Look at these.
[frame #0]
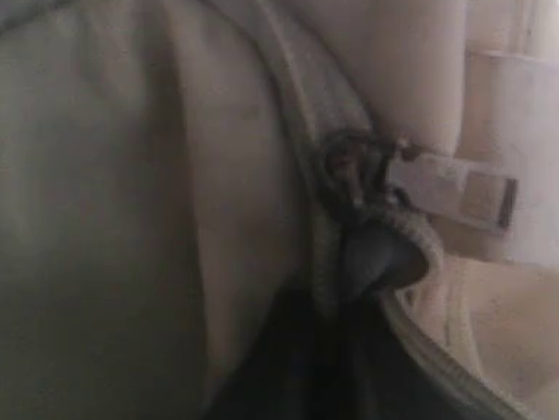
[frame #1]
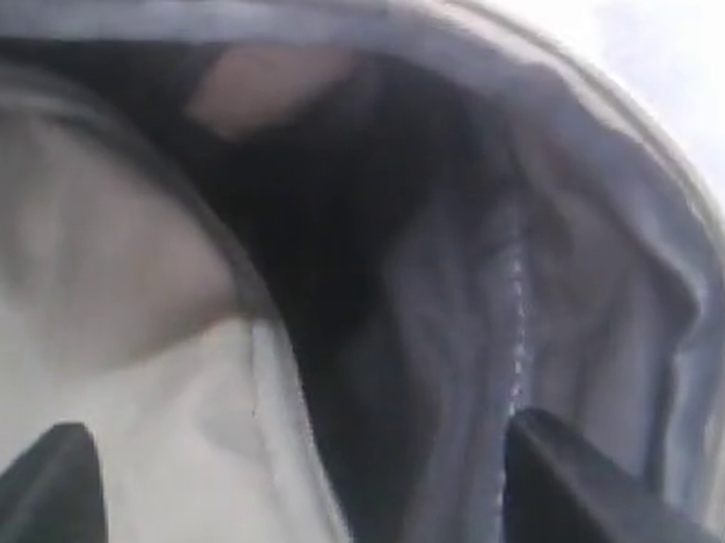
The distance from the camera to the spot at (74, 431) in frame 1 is 11.2 centimeters.
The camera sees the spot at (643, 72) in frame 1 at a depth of 63.2 centimeters.
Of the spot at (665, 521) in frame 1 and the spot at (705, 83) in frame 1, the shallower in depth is the spot at (665, 521) in frame 1.
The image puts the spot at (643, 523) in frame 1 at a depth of 9.1 centimeters.
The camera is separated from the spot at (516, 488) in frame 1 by 11.8 centimeters.
